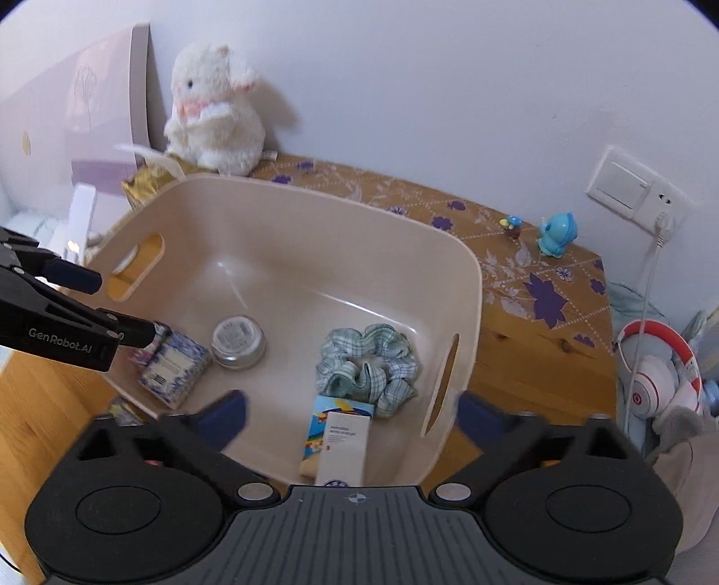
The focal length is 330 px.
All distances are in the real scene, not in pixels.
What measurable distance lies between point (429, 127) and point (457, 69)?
9.8 cm

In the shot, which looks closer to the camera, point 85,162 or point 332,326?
point 332,326

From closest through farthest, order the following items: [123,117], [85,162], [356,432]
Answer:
1. [356,432]
2. [123,117]
3. [85,162]

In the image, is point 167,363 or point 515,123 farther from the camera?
point 515,123

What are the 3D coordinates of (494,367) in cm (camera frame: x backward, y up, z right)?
(-31.4, -4.0, 13.7)

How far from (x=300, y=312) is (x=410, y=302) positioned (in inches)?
4.16

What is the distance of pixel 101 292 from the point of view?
233mm

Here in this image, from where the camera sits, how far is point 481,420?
0.359 ft

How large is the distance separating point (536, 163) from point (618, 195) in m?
0.14

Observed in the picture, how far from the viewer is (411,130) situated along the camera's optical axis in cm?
41.8

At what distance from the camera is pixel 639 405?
338mm

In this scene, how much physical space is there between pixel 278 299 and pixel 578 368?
0.34m

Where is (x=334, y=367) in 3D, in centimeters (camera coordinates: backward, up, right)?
(-27.4, -3.3, -1.7)

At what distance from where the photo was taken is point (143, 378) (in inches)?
10.27

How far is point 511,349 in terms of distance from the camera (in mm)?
326

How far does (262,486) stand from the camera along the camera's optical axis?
6.2 cm

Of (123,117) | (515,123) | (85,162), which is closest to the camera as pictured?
(515,123)

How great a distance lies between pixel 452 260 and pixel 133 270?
1.204ft

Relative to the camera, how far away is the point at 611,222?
391mm

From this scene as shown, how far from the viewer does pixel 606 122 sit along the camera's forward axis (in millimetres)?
285

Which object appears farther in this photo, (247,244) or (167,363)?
(247,244)

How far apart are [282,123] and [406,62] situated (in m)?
0.23

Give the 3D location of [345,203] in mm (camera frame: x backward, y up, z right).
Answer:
(-253, 96, -7)
